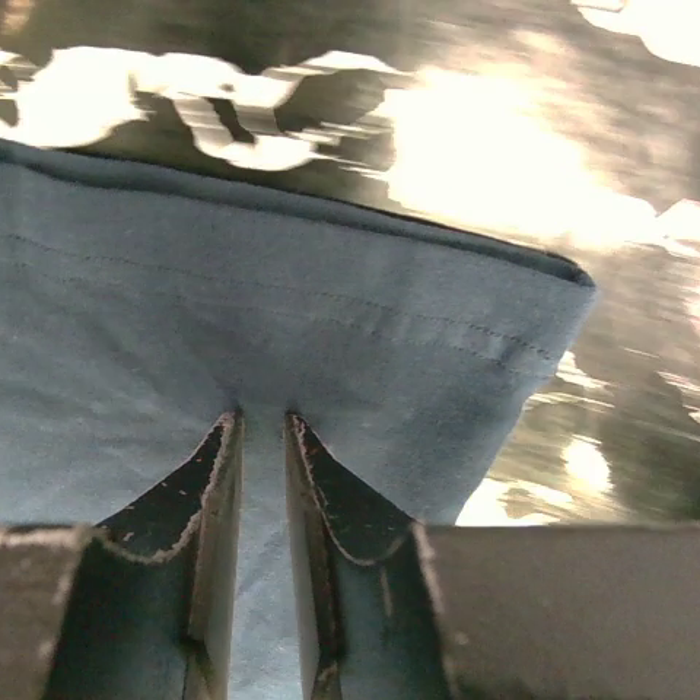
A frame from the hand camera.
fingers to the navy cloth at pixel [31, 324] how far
0.064m from the fingertips.
